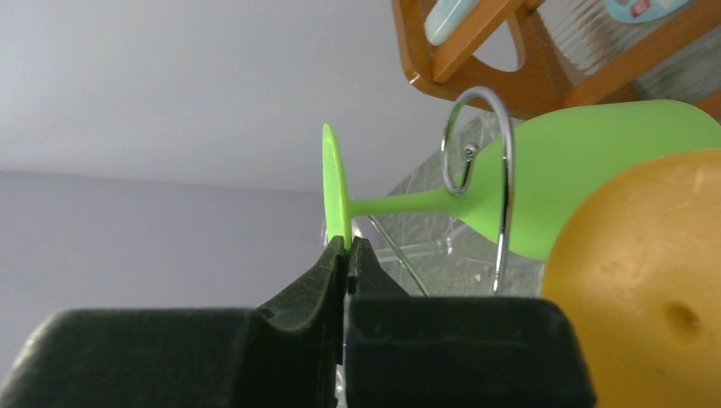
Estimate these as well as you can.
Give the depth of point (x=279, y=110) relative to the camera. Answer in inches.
24.2
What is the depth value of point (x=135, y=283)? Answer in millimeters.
715
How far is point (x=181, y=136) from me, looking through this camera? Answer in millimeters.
657
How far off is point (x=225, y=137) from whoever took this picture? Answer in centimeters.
67.3
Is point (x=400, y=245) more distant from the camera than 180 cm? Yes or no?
no
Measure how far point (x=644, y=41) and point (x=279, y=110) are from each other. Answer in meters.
0.496
